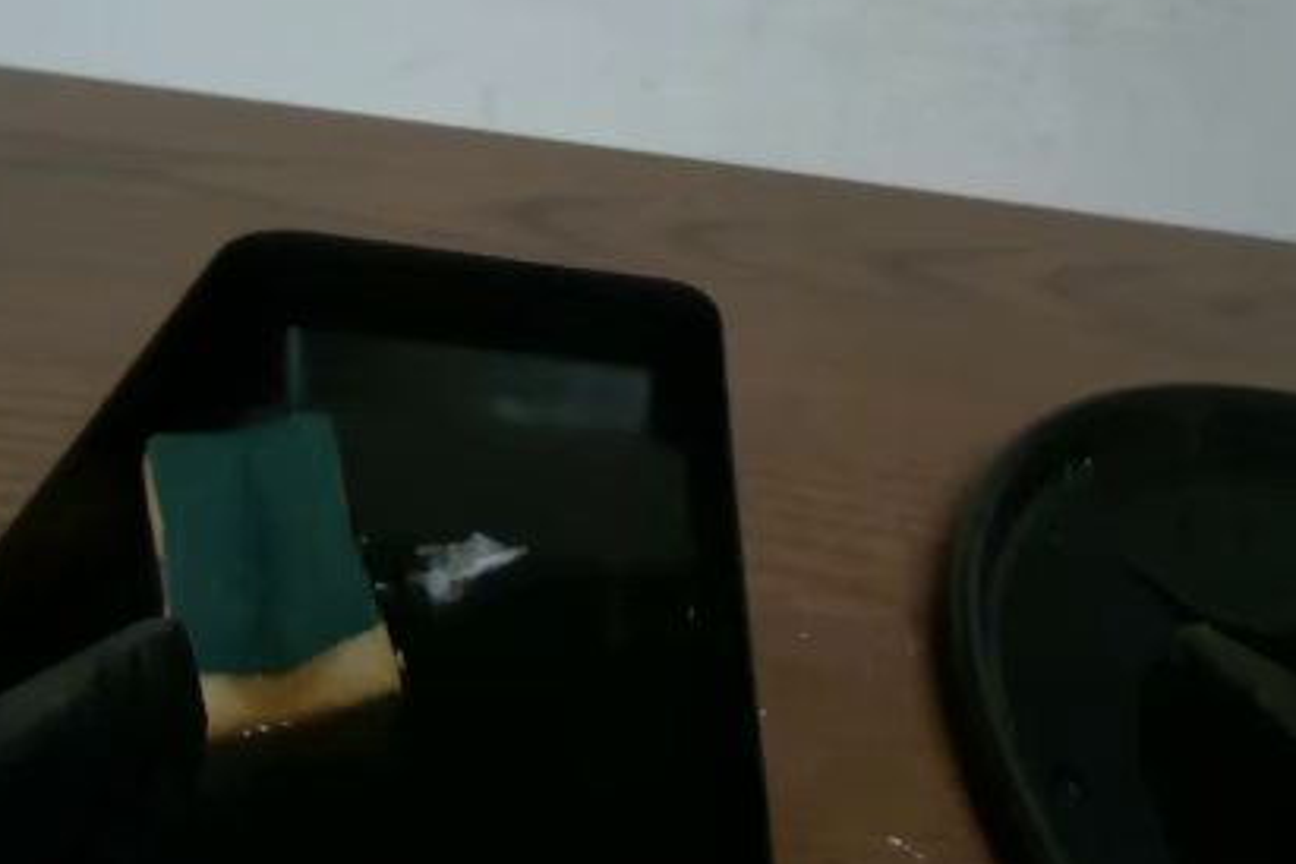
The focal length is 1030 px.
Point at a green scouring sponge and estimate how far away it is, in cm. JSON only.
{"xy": [263, 566], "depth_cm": 27.1}
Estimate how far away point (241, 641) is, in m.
0.258
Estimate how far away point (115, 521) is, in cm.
30.4
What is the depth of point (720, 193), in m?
0.583
